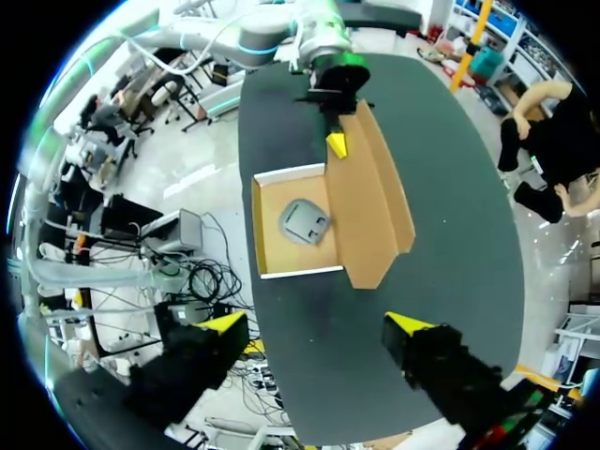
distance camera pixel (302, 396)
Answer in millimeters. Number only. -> 326
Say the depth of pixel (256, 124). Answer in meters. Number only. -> 0.438
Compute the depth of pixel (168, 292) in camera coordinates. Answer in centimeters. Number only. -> 98.2
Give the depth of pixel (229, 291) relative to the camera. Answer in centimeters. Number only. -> 104.4
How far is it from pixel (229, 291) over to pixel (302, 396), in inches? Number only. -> 33.7
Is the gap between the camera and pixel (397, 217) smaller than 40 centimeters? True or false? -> True
